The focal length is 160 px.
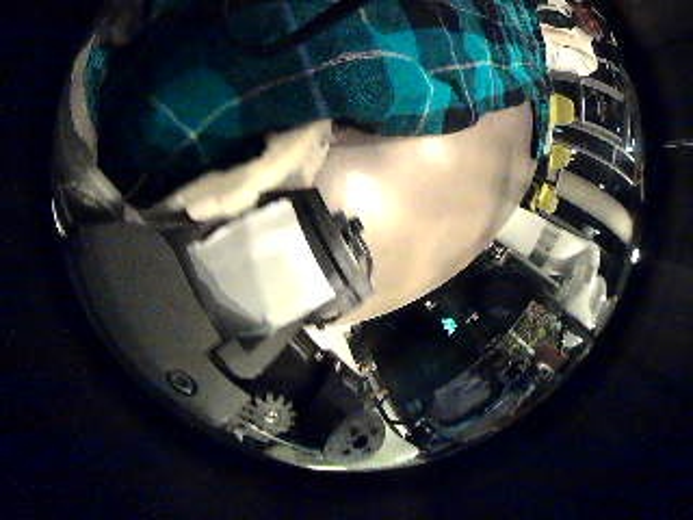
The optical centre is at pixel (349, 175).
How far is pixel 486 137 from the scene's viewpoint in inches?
3.99

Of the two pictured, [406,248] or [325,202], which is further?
[406,248]

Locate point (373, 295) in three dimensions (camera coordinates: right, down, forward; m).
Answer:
(0.020, 0.097, 0.113)

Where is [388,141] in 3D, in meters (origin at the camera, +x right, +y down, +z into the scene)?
(0.019, -0.016, 0.075)

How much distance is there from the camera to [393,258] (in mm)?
103

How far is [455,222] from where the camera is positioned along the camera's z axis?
4.62 inches

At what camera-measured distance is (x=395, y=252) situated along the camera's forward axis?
101 millimetres

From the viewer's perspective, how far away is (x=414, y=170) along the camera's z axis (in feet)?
0.280

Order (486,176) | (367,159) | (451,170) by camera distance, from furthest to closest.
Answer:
(486,176)
(451,170)
(367,159)

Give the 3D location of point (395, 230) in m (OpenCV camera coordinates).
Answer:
(0.028, 0.034, 0.095)

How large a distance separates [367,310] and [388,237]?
0.088 meters

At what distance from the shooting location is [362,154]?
0.238 ft

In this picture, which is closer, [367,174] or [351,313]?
[367,174]

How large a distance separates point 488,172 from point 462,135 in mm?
59

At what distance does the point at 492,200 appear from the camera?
136 millimetres

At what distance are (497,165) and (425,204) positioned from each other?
9.7 centimetres

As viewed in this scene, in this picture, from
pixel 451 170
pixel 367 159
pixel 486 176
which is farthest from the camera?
pixel 486 176

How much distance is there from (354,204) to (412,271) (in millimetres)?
92

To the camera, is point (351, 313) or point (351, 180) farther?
point (351, 313)

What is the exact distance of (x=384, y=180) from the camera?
81mm

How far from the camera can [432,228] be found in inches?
4.23

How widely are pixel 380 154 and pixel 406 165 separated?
17mm

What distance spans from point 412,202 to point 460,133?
5.4 centimetres
